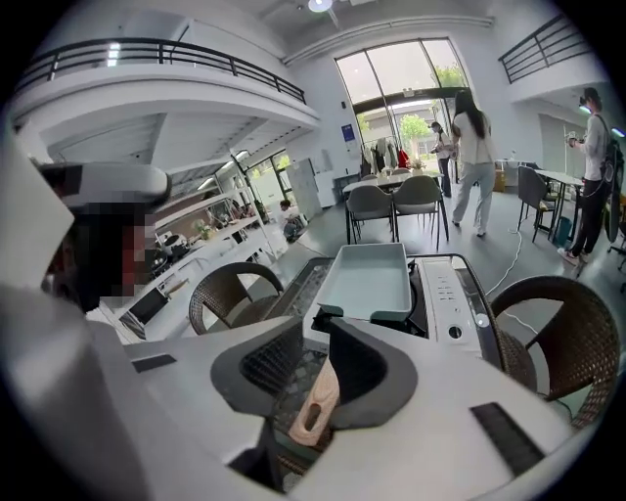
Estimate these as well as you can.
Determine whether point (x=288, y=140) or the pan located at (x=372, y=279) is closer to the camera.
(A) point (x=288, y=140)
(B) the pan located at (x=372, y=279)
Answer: (B)
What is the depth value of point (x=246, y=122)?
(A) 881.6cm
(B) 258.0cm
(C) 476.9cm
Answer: (B)
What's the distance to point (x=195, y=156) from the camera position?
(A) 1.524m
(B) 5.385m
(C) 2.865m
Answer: (C)
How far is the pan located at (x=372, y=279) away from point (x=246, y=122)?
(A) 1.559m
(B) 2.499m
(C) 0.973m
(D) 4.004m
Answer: (D)
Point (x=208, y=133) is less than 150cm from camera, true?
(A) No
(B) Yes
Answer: (A)
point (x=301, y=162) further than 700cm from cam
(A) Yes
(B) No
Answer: (B)
